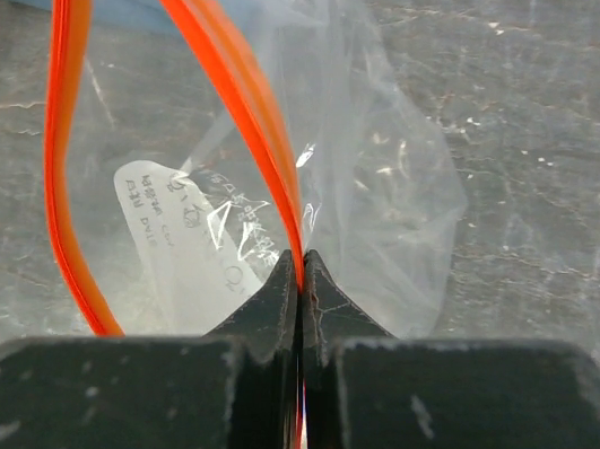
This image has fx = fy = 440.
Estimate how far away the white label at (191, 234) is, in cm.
32.2
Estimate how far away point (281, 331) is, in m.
0.083
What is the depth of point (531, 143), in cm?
33.0
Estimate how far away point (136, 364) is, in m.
0.033
